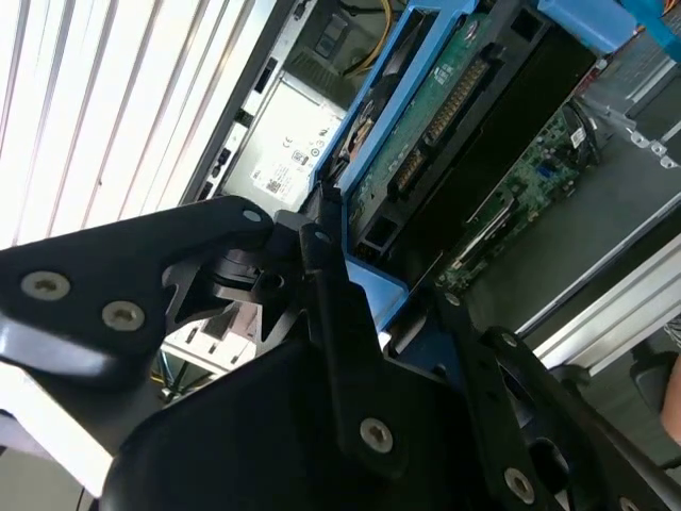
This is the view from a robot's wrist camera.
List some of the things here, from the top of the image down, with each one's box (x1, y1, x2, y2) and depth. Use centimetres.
1. green circuit board: [349, 14, 489, 226]; 12.6 cm
2. green circuit board: [435, 110, 583, 294]; 48.2 cm

